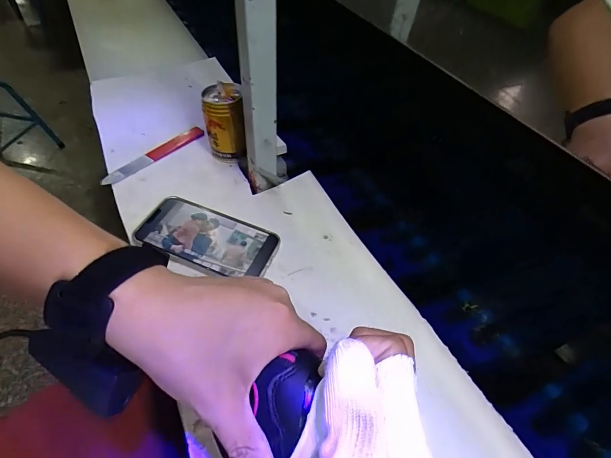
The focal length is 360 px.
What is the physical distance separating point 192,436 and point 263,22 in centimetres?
36.5

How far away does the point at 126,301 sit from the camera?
198 millimetres

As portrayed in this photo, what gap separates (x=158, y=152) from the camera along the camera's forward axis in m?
0.53

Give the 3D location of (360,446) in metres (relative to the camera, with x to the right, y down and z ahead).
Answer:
(0.023, 0.092, 0.151)

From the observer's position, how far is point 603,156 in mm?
347

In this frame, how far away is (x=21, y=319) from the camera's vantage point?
1092 mm

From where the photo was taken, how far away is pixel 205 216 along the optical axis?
442 mm

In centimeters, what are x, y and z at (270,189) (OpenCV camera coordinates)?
(-4.8, -5.3, 48.5)

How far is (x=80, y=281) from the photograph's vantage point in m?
0.20

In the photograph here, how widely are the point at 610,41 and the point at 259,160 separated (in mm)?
473

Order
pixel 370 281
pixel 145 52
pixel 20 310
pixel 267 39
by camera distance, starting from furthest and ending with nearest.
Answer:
1. pixel 20 310
2. pixel 145 52
3. pixel 370 281
4. pixel 267 39

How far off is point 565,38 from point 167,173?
0.57 m

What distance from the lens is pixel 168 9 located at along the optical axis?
0.92 metres

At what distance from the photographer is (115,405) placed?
221mm

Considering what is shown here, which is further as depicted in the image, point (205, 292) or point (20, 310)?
point (20, 310)

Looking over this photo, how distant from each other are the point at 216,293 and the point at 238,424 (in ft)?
0.24

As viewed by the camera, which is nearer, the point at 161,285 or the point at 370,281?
the point at 161,285

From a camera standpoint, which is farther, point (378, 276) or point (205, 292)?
point (378, 276)

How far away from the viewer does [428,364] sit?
34.3 cm

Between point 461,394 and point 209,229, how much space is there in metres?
0.32

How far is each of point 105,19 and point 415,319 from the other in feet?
3.31

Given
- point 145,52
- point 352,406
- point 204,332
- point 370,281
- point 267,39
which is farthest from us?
point 145,52

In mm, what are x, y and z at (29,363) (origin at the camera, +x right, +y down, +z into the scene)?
(-788, 384, 1018)
